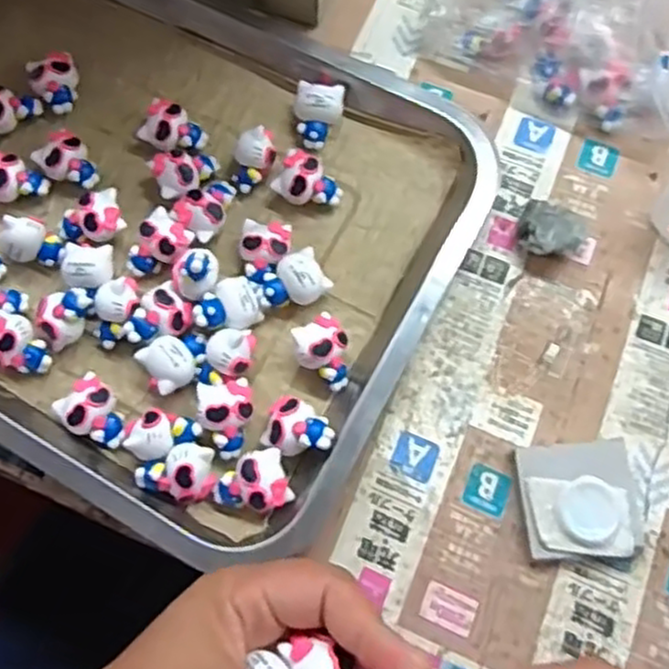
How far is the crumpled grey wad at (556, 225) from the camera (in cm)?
37.6
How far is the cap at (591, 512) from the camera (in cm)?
32.7
